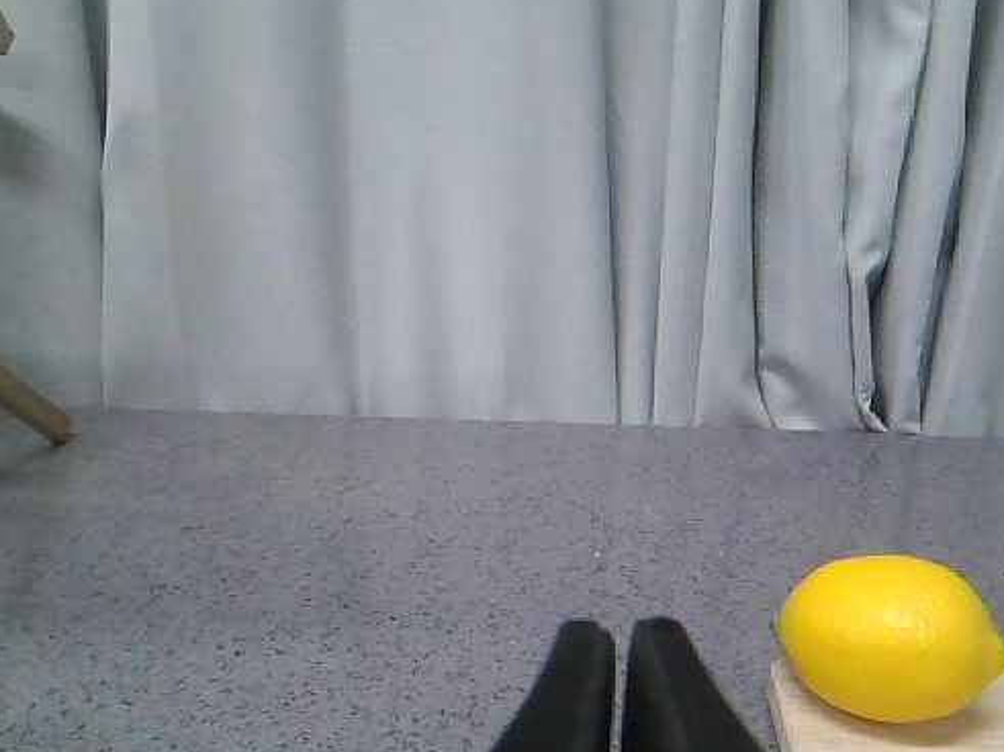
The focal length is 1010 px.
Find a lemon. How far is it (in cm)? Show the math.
Pixel: (888, 634)
Edge pixels: (803, 682), (978, 594)
Apparent span = √((978 - 803)² + (682 - 594)²) = 196 px
True span ≈ 7.8 cm
Depth = focal length · true span / apparent span = 1010 · 7.8 / 196 = 40.2 cm
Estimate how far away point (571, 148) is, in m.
0.691
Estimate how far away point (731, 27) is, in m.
0.652
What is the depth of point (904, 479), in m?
0.699
